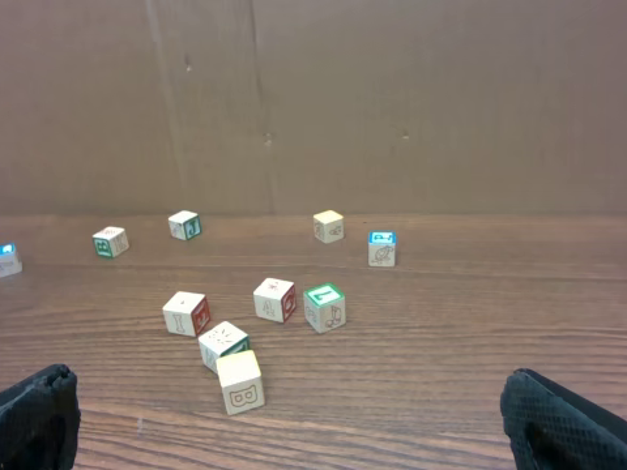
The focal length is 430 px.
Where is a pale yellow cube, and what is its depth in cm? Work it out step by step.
Position in the image: (239, 371)
Edges: (235, 354), (247, 409)
Size in the image = √((247 − 235)² + (409 − 354)²) = 56 px
Real size ≈ 4.1 cm
Distance = focal length × real size / size in the image = 430 × 4.1 / 56 = 31.5 cm
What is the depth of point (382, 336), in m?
0.382
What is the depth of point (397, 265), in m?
0.488
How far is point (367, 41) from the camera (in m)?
0.525
